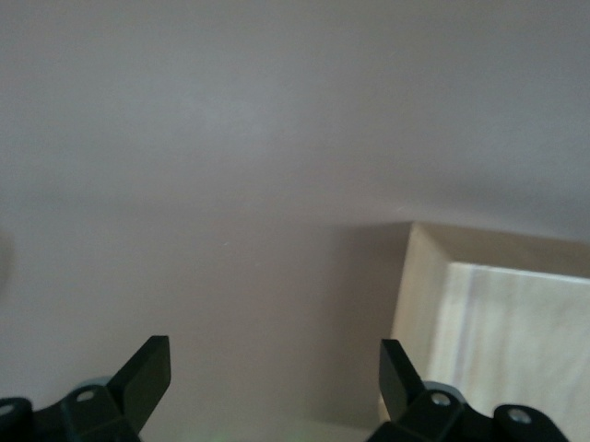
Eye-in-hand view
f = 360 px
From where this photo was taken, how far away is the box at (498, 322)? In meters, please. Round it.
around 0.38m
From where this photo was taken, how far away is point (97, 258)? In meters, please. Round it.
around 0.67m
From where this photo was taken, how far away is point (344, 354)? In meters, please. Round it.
around 0.65m
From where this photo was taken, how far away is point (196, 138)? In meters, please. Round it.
around 0.60m
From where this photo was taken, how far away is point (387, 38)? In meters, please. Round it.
around 0.54m
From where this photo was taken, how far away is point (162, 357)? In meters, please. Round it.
around 0.14m
